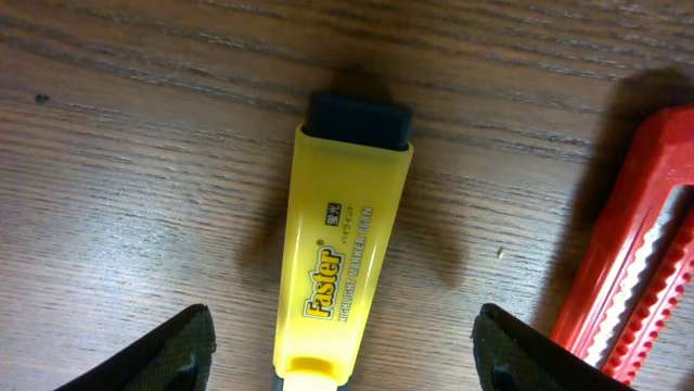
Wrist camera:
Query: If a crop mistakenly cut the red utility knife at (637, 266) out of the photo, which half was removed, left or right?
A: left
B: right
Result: B: right
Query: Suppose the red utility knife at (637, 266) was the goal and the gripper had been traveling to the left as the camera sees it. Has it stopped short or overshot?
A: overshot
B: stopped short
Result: A: overshot
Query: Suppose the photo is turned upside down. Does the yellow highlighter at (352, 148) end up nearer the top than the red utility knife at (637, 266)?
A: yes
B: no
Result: B: no
